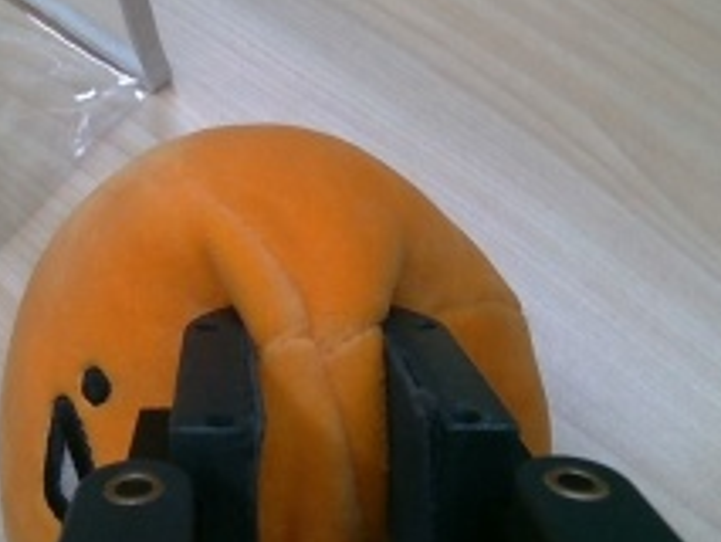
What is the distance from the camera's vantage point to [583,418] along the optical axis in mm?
260

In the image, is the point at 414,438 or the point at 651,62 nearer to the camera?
the point at 414,438

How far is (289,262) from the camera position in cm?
9.5

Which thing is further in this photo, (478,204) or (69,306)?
(478,204)

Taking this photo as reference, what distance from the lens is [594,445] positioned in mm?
257

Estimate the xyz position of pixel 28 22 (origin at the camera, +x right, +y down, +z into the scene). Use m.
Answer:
(-0.140, -0.105, 0.298)

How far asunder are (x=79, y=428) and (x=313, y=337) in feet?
0.207

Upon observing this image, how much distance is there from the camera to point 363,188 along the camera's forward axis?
12.3 cm

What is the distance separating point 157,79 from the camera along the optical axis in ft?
0.946

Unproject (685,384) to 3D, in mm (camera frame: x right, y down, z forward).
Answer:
(109, 39, 269)

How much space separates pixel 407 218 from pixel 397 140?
171mm

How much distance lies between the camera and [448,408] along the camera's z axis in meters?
0.077

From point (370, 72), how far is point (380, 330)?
22.6cm

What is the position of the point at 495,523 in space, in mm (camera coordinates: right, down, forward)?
(14, 26, 77)

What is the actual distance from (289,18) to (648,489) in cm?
22.2

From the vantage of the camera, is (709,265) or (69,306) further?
(709,265)

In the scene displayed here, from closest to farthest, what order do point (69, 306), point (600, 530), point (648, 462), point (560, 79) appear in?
1. point (600, 530)
2. point (69, 306)
3. point (648, 462)
4. point (560, 79)

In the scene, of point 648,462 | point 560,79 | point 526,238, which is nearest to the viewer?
point 648,462

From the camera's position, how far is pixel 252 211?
0.106 meters

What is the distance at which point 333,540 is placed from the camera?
86 millimetres

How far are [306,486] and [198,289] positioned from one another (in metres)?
0.035

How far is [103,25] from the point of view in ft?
0.986

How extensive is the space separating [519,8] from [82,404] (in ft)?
0.862
